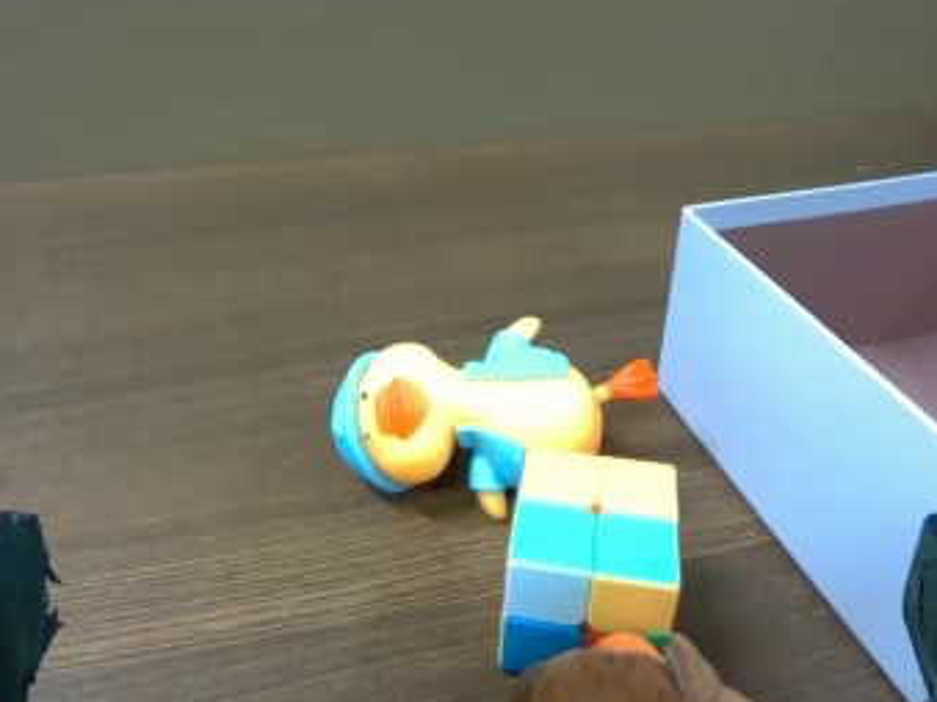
1. Would shoving the pastel cube at <637, 485> rightward bring it closer to the middle of the picture?
no
2. After exchanging the two side halves of this picture, would the right half contain the pastel cube at <637, 485>?
no
3. Were the two exactly the same model, which would appear tinier in this gripper's view, the brown plush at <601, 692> or the yellow duck toy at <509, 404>?
the yellow duck toy
